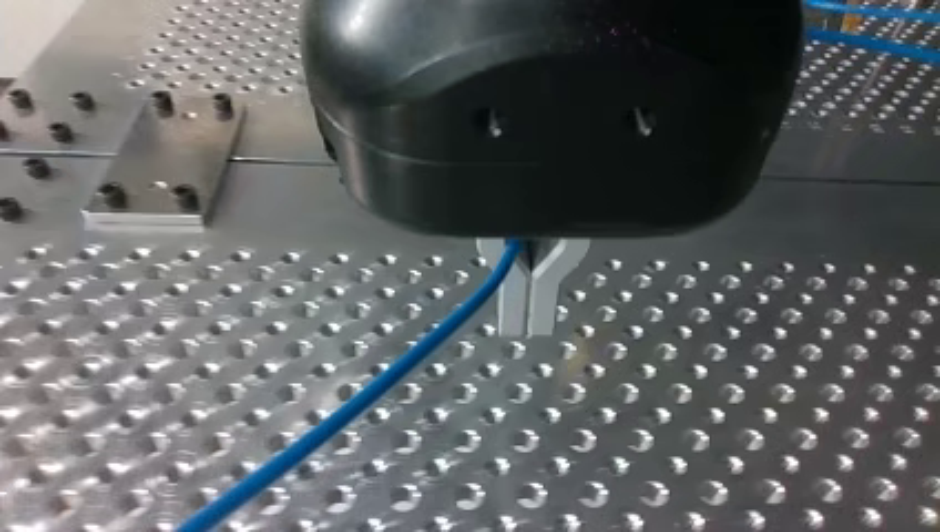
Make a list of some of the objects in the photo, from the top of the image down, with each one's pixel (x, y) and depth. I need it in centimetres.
- black bolt: [21, 98]; 34.5 cm
- black bolt: [83, 100]; 34.8 cm
- black bolt: [220, 100]; 35.3 cm
- black bolt: [162, 103]; 34.4 cm
- black bolt: [60, 131]; 32.6 cm
- black bolt: [36, 167]; 30.5 cm
- rectangular metal plate: [169, 169]; 31.1 cm
- black bolt: [111, 193]; 28.7 cm
- black bolt: [185, 196]; 29.1 cm
- black bolt: [9, 209]; 28.4 cm

